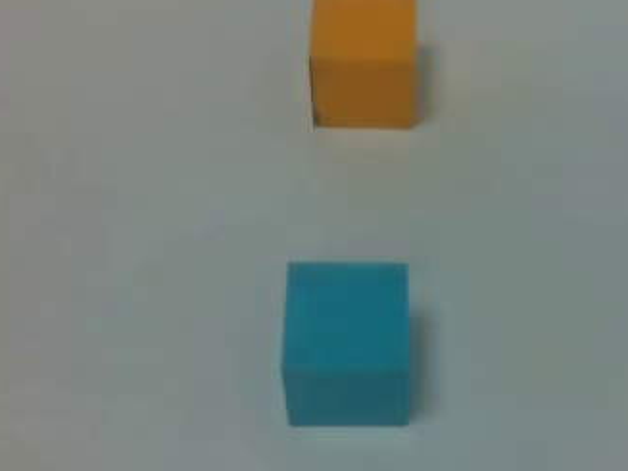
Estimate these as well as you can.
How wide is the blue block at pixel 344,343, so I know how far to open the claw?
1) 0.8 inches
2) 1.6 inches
2
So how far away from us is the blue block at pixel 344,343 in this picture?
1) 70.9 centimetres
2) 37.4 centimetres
2
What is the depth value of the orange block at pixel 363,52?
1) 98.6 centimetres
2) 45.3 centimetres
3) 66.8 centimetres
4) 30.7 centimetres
2
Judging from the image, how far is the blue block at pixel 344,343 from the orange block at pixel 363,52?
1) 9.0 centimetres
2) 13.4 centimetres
2
